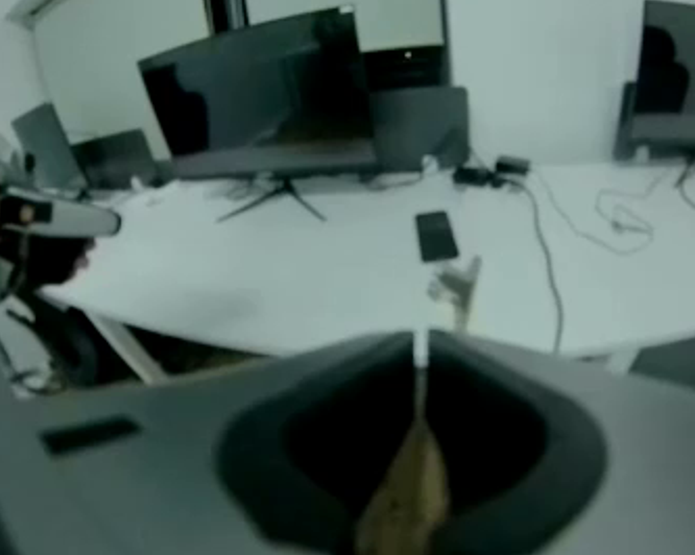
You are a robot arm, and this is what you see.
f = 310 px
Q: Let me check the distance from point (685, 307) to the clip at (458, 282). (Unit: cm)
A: 38.2 centimeters
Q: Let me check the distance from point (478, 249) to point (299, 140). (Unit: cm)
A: 47.4 centimeters
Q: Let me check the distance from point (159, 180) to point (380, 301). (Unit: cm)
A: 104.2 centimeters
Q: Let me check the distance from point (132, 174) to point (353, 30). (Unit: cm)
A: 116.2 centimeters
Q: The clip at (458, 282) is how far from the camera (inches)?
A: 20.2 inches
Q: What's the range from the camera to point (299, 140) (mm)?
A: 695 millimeters
